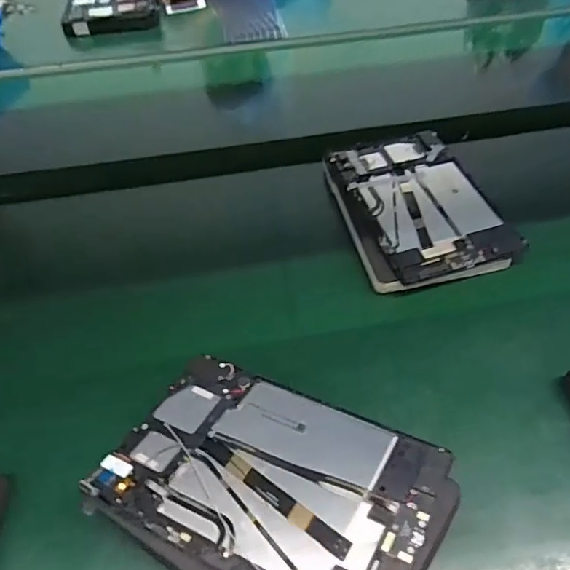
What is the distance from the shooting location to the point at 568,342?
480 millimetres

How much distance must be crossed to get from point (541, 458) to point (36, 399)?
460 mm

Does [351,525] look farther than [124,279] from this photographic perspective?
No

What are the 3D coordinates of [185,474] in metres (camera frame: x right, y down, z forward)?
(-0.075, 0.143, 0.387)

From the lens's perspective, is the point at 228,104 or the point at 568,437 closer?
the point at 568,437

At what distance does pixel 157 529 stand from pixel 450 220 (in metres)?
0.433

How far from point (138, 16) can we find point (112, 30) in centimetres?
6.1

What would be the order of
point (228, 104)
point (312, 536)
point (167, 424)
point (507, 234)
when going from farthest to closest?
point (228, 104) > point (507, 234) > point (167, 424) > point (312, 536)

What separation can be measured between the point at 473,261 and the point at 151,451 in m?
0.363

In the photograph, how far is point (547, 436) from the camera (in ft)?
1.325

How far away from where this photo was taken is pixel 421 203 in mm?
608

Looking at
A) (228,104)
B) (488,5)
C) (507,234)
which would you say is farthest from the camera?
(228,104)

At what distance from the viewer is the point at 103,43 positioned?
1026 mm

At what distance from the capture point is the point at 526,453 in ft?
1.308

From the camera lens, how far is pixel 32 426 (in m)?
0.489

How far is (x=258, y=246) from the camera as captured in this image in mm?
632

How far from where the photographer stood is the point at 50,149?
1.121 metres

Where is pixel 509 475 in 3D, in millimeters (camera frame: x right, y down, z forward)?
(182, 154, 391)

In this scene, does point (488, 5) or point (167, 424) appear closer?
point (167, 424)

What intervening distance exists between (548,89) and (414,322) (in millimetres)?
1453

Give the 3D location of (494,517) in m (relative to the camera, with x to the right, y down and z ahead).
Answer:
(0.163, 0.181, 0.375)

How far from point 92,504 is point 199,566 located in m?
0.101

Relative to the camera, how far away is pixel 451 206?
0.598m
